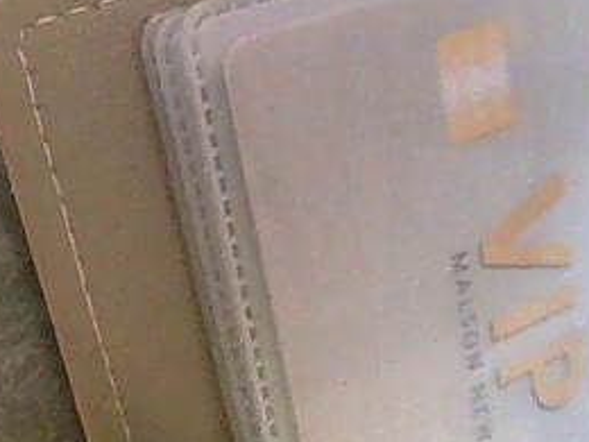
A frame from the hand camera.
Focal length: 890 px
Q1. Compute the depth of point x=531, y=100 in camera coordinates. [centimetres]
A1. 9.7

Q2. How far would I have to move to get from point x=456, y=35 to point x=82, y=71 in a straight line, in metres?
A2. 0.037

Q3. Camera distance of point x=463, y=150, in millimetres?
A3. 93

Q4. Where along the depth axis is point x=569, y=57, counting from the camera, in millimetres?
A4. 99

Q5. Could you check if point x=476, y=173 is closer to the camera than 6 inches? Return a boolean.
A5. True

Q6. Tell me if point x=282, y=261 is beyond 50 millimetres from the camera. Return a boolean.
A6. True

